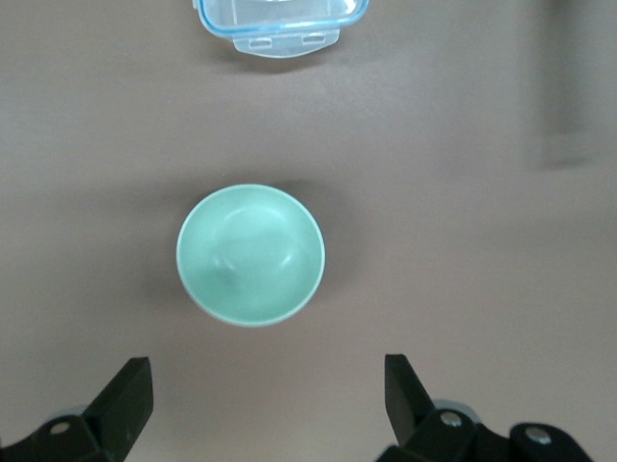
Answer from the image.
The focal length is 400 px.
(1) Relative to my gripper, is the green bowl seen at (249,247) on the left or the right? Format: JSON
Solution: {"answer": "left"}
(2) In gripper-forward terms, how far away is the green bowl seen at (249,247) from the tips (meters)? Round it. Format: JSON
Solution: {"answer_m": 0.23}
